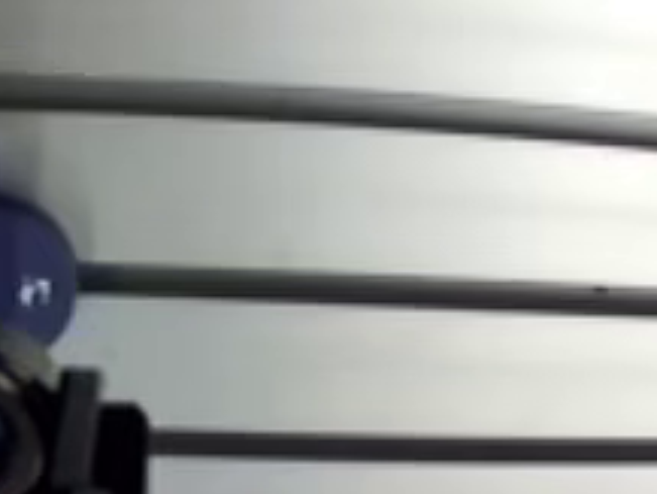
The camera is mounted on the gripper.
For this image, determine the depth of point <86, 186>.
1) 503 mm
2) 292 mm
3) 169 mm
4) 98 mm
2
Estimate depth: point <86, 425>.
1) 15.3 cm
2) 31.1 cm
1
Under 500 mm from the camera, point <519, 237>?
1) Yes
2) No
1
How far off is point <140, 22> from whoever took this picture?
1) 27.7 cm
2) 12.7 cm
1
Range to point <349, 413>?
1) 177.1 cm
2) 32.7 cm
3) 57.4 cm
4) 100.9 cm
2
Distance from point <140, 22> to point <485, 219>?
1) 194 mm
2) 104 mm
2
